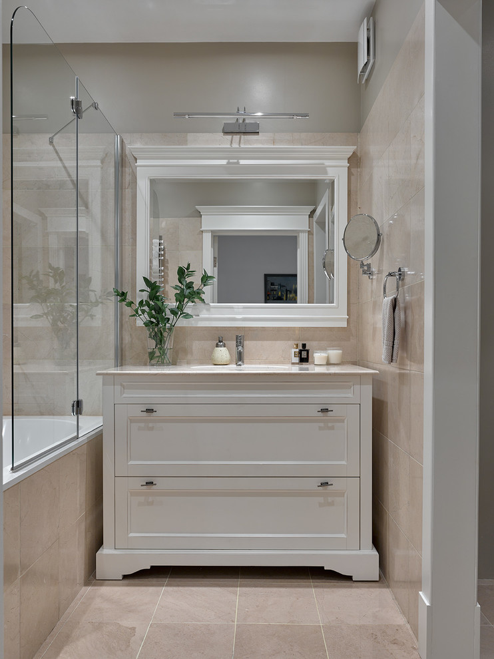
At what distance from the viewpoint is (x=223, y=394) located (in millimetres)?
2195

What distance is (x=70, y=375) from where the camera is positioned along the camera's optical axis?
2.09m

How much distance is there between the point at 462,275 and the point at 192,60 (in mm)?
2072

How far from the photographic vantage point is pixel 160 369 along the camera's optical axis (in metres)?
2.30

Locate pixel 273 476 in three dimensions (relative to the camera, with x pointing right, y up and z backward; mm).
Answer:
(120, -654, -2170)

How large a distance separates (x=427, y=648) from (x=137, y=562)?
1.22m

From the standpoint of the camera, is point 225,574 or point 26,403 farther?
point 225,574

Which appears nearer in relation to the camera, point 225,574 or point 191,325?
point 225,574

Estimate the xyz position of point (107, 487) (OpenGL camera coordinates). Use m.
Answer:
(-0.62, -0.71, -2.18)

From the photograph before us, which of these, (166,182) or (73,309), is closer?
(73,309)

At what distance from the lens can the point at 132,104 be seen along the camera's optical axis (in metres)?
2.77

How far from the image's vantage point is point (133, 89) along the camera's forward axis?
2771mm

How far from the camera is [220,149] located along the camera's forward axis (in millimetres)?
2732

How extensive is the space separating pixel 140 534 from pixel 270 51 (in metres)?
2.62

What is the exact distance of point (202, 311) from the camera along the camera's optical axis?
2752 mm

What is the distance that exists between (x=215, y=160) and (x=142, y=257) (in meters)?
0.68

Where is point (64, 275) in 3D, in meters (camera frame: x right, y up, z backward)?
(-0.76, 0.23, -2.04)

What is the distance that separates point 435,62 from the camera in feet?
5.07

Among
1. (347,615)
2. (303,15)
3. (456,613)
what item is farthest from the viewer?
(303,15)

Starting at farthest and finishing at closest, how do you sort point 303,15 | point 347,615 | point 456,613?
point 303,15
point 347,615
point 456,613

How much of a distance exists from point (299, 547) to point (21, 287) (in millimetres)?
1577

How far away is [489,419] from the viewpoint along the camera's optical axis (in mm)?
2111

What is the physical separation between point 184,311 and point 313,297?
73 cm
